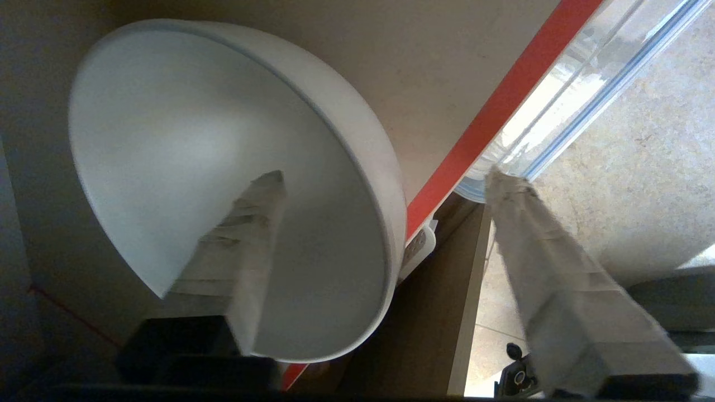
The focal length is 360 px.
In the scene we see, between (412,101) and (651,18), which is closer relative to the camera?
(412,101)

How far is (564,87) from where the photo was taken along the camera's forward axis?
0.28 meters

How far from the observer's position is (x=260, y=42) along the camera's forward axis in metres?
0.08

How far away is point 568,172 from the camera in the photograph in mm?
598

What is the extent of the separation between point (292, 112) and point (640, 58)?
26.7 cm

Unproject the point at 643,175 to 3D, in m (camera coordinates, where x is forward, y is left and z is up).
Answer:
(0.552, -0.451, 0.044)

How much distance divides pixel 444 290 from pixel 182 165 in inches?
13.68

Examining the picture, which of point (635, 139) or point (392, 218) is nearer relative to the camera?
point (392, 218)

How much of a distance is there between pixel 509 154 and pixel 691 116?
1.258 ft

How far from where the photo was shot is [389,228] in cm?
8.7

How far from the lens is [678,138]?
512 millimetres

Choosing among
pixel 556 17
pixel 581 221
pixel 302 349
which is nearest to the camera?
pixel 556 17

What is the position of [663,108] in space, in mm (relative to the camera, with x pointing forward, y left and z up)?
(504, -440, 137)

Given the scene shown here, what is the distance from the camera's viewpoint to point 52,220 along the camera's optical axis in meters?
0.27

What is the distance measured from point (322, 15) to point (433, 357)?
311 mm

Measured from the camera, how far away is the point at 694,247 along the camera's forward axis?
0.57m

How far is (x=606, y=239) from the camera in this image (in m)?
0.62
